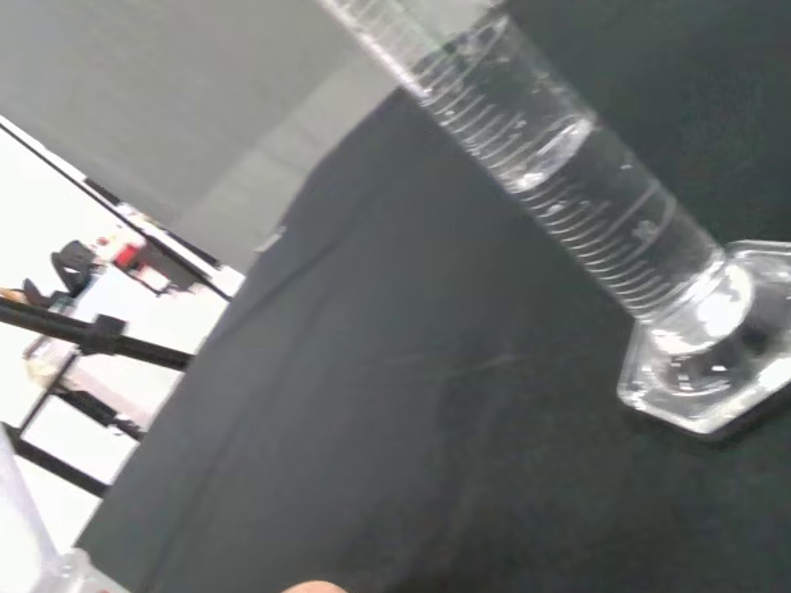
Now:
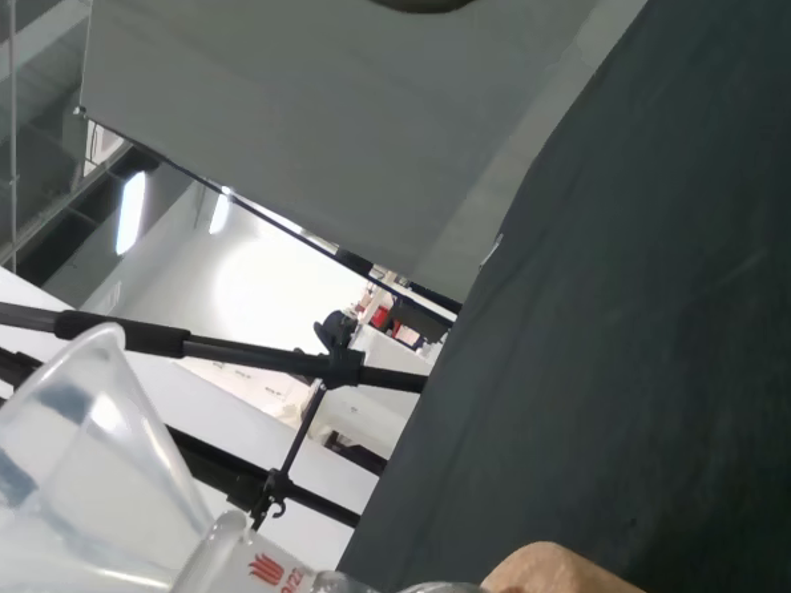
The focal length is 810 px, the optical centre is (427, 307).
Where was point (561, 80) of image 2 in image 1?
[356, 72]
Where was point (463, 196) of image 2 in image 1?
[241, 160]
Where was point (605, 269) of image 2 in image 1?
[386, 314]
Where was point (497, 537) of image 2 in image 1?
[263, 546]
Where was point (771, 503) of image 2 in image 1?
[493, 566]
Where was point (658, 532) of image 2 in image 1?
[408, 571]
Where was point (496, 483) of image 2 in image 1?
[264, 493]
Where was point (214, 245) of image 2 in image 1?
out of view
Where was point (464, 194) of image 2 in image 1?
[243, 159]
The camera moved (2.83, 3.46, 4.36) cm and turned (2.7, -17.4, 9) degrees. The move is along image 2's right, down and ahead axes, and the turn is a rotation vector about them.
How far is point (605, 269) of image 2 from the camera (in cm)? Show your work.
In image 1: (386, 314)
Lens distortion: small
With the camera's turn undone = (386, 314) rotated by (-2.7, 17.4, -9) degrees = (640, 340)
Shift in y = 340 − 269 = 71 px
Pixels from centre = 340 − 307 = 33 px
Depth = (focal length × move down − pixels from centre × move ahead) / shift = (810 × 3.46 − 33 × 4.36) / 71 = (2802.6 − 143.88) / 71 = 2658.72 / 71 = 37.4 cm
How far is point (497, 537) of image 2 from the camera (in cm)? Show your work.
In image 1: (263, 546)
Lens distortion: small
With the camera's turn undone = (263, 546) rotated by (-2.7, 17.4, -9) degrees = (553, 590)
Shift in x = 553 − 497 = 56 px
Pixels from centre = 553 − 427 = 126 px
Depth = (focal length × move right − pixels from centre × move ahead) / shift = (810 × 2.83 − 126 × 4.36) / 56 = (2292.3 − 549.36) / 56 = 1742.94 / 56 = 31.1 cm
